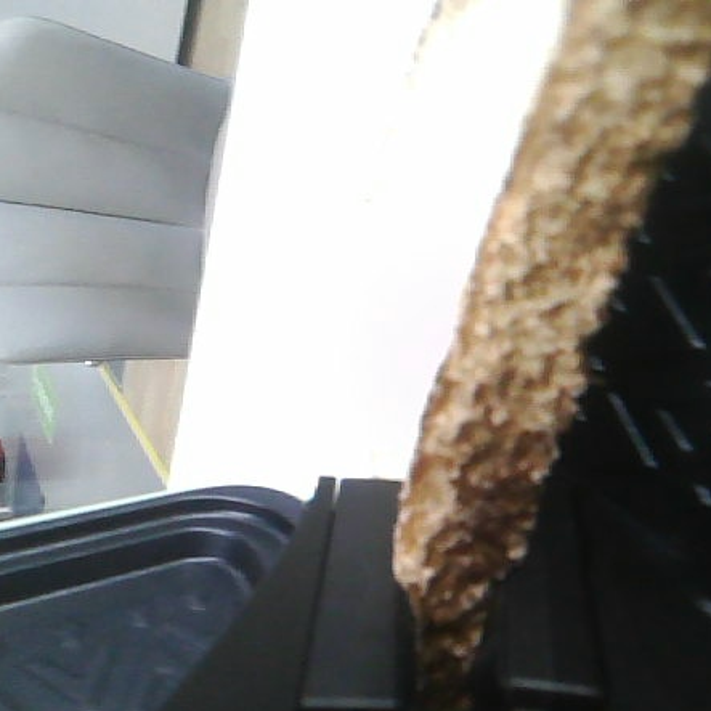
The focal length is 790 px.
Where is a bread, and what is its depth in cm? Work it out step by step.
Position in the image: (562, 321)
Endpoints: (460, 323), (587, 372)
Span in the image = √((587 − 460)² + (372 − 323)²) = 136 px
Real span ≈ 1.4 cm
Distance from the camera = focal length × real span ÷ span in the image = 790 × 1.4 ÷ 136 = 8.1 cm
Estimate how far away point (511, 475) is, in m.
0.08
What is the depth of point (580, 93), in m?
0.07
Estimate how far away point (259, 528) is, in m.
0.18
